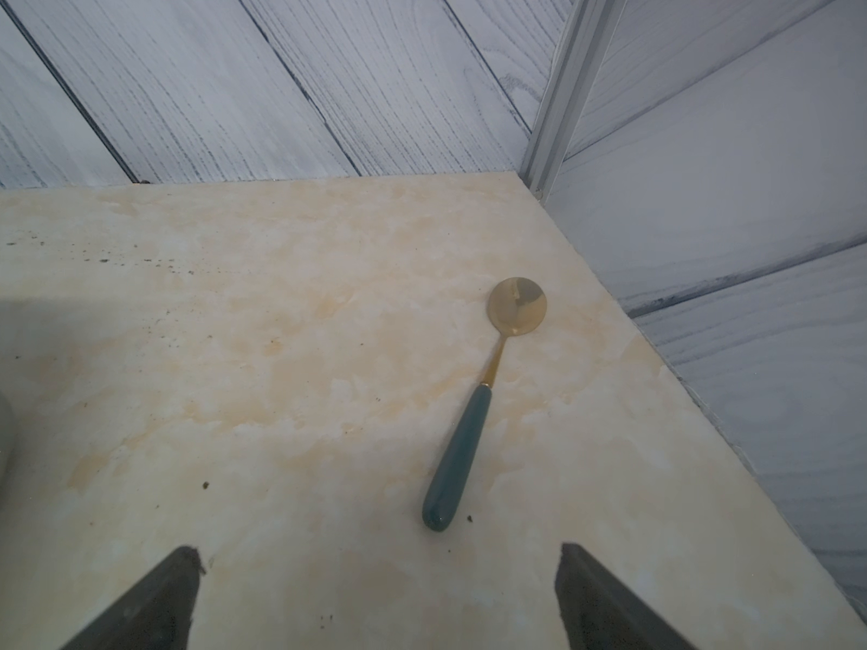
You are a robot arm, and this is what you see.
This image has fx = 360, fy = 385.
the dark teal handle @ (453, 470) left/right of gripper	Right.
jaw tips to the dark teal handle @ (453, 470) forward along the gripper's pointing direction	8cm.
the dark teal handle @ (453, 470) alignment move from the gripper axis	4cm to the right, 5cm down.
